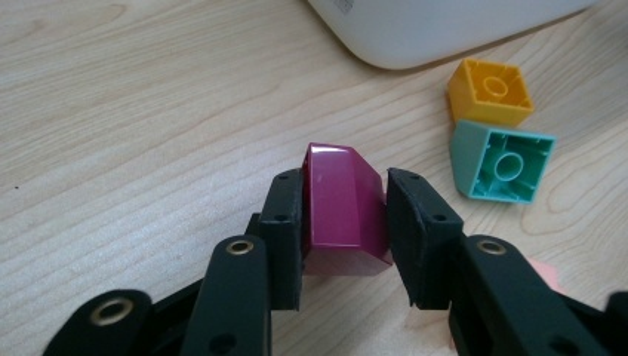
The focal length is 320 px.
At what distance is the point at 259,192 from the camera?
5.60 inches

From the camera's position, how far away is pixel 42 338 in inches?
4.18

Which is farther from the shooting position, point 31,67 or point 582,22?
point 582,22

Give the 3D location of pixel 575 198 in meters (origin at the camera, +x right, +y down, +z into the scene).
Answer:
(0.134, 0.010, 0.164)

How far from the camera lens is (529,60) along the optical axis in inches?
8.43

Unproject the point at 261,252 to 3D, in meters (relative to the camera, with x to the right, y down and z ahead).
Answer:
(-0.011, 0.016, 0.069)

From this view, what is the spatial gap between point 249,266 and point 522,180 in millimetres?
143

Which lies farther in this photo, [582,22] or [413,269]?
[582,22]

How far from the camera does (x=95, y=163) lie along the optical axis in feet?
0.453

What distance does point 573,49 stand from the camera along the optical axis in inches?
8.92

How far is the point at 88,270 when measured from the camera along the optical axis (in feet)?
0.387

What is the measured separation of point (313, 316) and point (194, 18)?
0.176 metres

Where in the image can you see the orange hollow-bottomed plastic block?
[490, 91]

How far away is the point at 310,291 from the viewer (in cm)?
12.5

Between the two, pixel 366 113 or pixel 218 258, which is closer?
pixel 218 258

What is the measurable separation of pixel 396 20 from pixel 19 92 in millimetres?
179

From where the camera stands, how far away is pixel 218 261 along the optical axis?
6.6 centimetres

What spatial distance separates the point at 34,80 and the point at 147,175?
0.259ft
